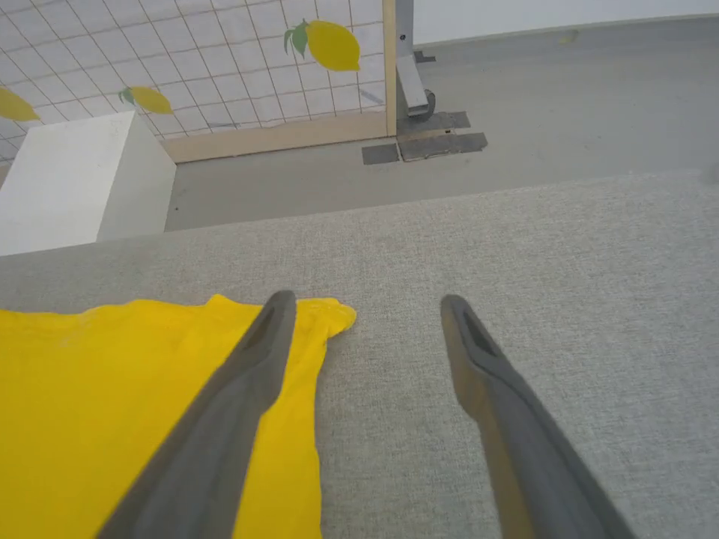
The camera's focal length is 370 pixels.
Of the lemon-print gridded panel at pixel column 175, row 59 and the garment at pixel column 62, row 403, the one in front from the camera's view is the garment.
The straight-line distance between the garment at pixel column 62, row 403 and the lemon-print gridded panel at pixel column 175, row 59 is 59.6 cm.
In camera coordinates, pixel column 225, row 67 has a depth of 61.5 cm.
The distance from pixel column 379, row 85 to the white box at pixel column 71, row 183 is 56.0 cm.
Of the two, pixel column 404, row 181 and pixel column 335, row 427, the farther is pixel column 404, row 181.
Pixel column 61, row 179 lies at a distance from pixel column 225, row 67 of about 33.7 cm.
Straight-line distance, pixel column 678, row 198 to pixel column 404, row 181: 50.7 cm.
